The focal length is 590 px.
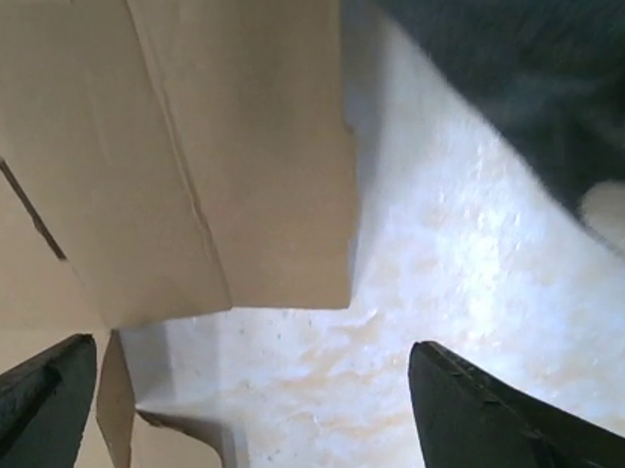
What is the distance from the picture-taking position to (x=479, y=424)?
0.335 feet

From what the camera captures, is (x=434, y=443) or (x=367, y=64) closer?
(x=434, y=443)

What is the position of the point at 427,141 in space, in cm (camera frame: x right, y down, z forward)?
(5.0, -4.0, 26.5)

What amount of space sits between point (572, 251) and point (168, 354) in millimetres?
207

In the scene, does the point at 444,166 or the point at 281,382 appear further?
the point at 281,382

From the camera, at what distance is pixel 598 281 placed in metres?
0.281

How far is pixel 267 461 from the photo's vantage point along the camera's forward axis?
13.14 inches

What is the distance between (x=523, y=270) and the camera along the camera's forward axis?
0.924 ft

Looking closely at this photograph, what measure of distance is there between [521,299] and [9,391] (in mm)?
244

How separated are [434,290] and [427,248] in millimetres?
22

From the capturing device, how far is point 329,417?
31.9 cm

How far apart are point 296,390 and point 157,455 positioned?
0.099 m

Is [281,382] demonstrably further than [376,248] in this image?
Yes

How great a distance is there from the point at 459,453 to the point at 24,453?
3.13 inches

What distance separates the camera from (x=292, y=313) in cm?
29.9

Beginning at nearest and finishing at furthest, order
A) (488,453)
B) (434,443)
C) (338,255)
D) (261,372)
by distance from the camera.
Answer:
(488,453) < (434,443) < (338,255) < (261,372)

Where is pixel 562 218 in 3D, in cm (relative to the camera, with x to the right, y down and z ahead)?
(11.0, -0.7, 27.1)

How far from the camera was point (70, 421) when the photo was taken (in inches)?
4.83

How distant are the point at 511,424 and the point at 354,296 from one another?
202 millimetres

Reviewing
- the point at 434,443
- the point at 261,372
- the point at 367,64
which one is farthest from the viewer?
the point at 261,372

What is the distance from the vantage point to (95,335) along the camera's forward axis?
308 mm

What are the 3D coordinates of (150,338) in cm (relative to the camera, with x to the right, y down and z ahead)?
(-8.8, 5.7, 31.2)

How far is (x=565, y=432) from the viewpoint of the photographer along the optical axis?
0.286ft
